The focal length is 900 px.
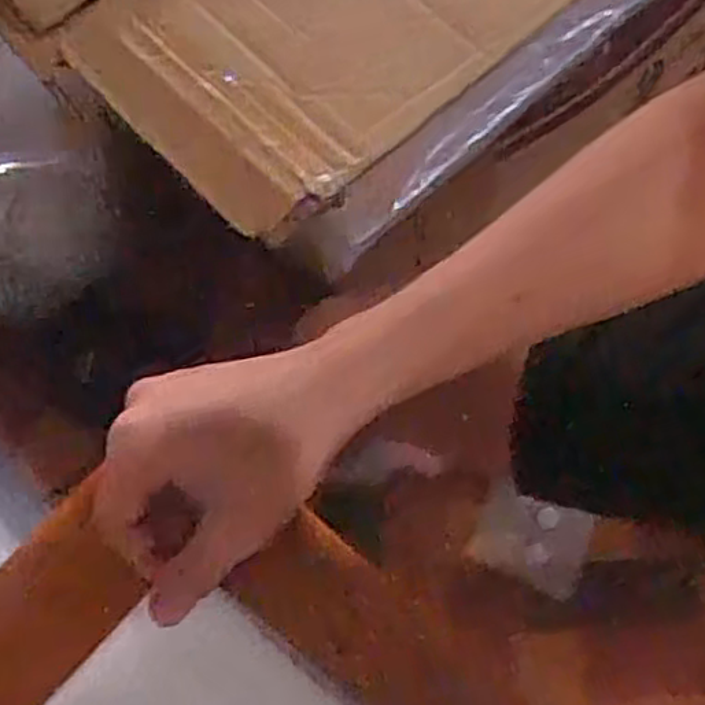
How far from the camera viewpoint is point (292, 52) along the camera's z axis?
60.9cm

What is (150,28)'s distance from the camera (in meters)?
0.610

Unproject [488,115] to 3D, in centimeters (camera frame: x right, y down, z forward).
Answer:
(9.2, -15.9, 59.1)

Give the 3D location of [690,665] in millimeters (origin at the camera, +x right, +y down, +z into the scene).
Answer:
(362, 333, 973)

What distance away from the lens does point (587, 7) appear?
0.611 meters

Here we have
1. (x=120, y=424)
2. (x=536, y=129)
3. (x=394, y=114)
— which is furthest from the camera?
(x=536, y=129)

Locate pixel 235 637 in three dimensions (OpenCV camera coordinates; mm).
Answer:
(-52, 126, 417)

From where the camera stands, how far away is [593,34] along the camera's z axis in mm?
606

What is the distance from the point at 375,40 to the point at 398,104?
0.206 feet

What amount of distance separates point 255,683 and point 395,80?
1.253 ft

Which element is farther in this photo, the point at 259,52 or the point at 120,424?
the point at 259,52

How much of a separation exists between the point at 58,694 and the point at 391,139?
36.4cm

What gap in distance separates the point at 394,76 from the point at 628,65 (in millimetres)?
216

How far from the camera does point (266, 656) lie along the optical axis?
41.5 cm

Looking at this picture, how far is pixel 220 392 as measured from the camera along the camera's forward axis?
15.73 inches

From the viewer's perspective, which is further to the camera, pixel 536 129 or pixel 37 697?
pixel 536 129

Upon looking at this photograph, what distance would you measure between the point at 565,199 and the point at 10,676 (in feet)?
1.059

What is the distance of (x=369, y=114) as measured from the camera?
581mm

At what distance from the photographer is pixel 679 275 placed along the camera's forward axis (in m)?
0.396

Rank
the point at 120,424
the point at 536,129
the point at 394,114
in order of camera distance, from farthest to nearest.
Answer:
1. the point at 536,129
2. the point at 394,114
3. the point at 120,424

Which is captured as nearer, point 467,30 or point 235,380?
point 235,380

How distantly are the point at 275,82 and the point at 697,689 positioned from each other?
771 mm

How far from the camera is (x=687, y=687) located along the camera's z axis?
0.964 meters
